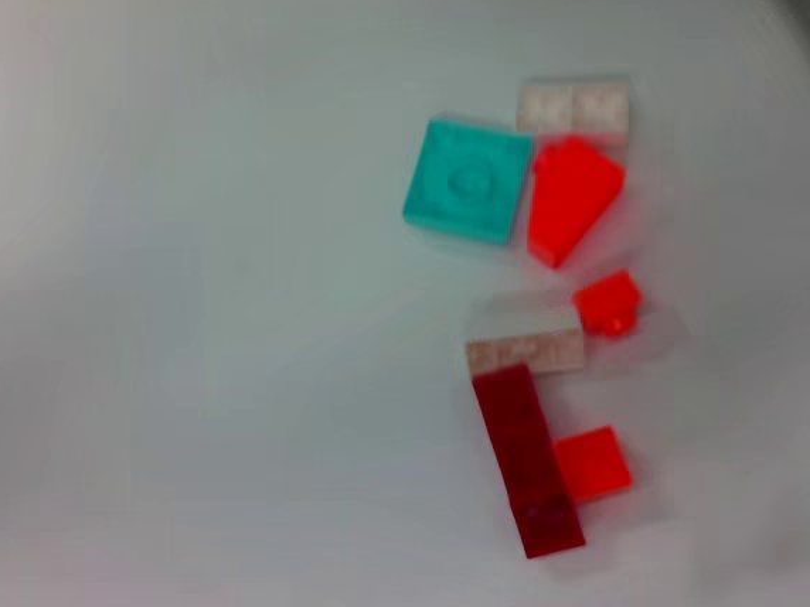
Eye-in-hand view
From this vantage point, how far off is the dark red block @ (527,459)?
A: 33.9 cm
B: 52.2 cm
C: 22.0 cm
D: 14.3 cm
C
How wide is the teal block @ (469,181) from the gripper's point of view?
A: 5.6 cm
B: 3.1 cm
B
What's the distance from my viewpoint to the teal block @ (469,181)?
A: 24.7 cm
B: 51.5 cm
A
What's the spatial distance between the teal block @ (469,181) and the dark red block @ (527,459)?
A: 4.2 cm
B: 1.2 cm
C: 8.0 cm
D: 2.2 cm
C
